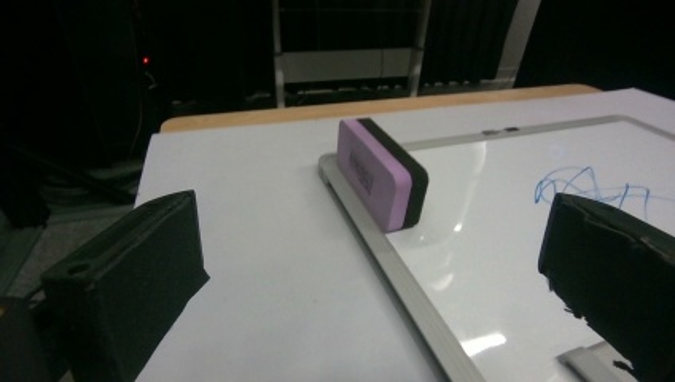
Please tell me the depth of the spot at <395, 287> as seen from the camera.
22 cm
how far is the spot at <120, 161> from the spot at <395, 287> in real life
147 cm
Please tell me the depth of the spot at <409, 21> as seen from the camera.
197 cm
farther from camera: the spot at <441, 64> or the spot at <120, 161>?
the spot at <441, 64>
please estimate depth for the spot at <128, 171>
136 cm
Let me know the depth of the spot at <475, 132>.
43 cm
